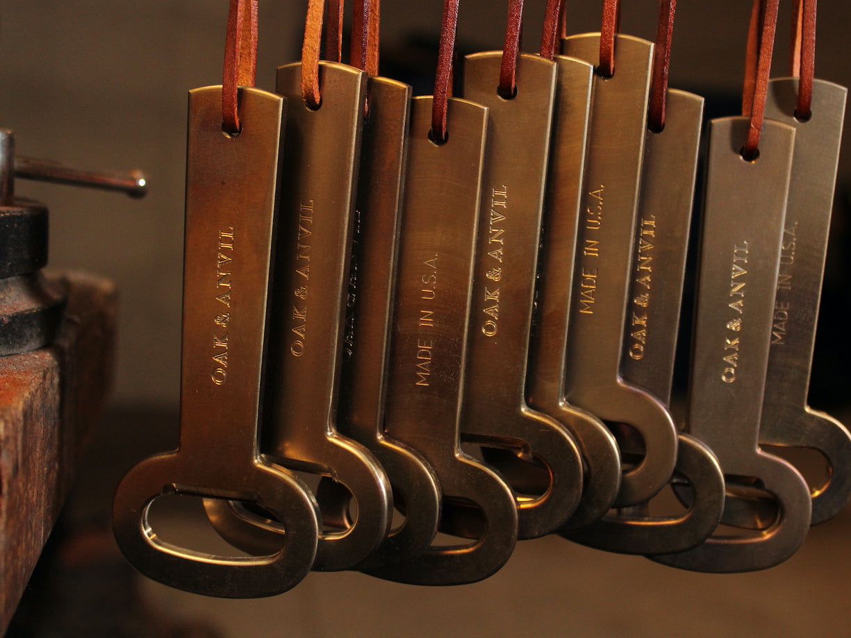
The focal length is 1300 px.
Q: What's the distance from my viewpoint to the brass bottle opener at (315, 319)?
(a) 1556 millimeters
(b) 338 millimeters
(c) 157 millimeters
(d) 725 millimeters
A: (b)
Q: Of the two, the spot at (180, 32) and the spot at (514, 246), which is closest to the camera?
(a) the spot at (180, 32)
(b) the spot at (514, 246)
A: (b)
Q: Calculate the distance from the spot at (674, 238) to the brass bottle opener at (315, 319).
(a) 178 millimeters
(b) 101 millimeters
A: (b)
